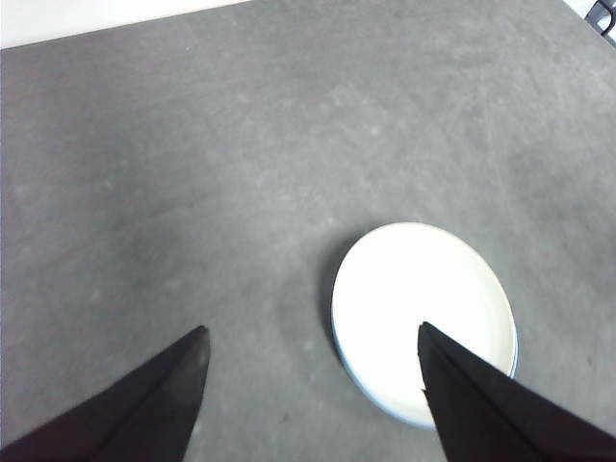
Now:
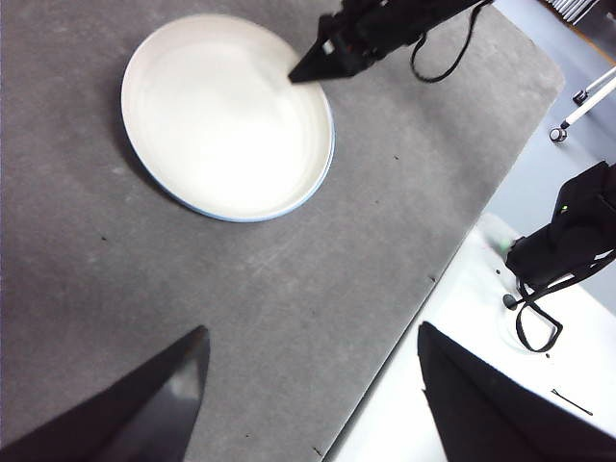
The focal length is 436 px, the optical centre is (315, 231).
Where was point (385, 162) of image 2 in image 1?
[577, 365]
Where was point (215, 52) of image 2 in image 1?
[414, 225]
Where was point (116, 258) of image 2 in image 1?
[293, 441]
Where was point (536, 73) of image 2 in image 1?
out of view
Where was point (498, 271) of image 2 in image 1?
out of view
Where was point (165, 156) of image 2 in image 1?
[351, 336]
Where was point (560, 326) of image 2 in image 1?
out of view
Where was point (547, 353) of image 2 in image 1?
out of view
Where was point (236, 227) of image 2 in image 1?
[404, 424]
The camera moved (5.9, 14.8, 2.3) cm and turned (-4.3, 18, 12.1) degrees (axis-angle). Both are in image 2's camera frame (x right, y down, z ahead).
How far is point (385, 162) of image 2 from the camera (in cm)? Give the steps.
Same point in image 1: (577, 365)
Lens distortion: small
Without the rotation = (577, 365) rotated by (4.3, -18, -12.1) degrees = (429, 279)
Shift in y = 279 - 162 = 117 px
Pixels from centre = 279 - 231 = 48 px
Depth = (focal length * move down - pixels from centre * move ahead) / shift = (436 * 14.8 - 48 * 2.3) / 117 = (6452.8 - 110.4) / 117 = 6342.4 / 117 = 54.2 cm
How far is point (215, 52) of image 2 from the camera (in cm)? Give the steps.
Same point in image 1: (414, 225)
Lens distortion: small
Without the rotation = (414, 225) rotated by (4.3, -18, -12.1) degrees = (269, 187)
Shift in y = 187 - 52 = 135 px
Pixels from centre = 187 - 231 = -44 px
Depth = (focal length * move down - pixels from centre * move ahead) / shift = (436 * 14.8 - (-44) * 2.3) / 135 = (6452.8 - (-101.2)) / 135 = 6554 / 135 = 48.5 cm
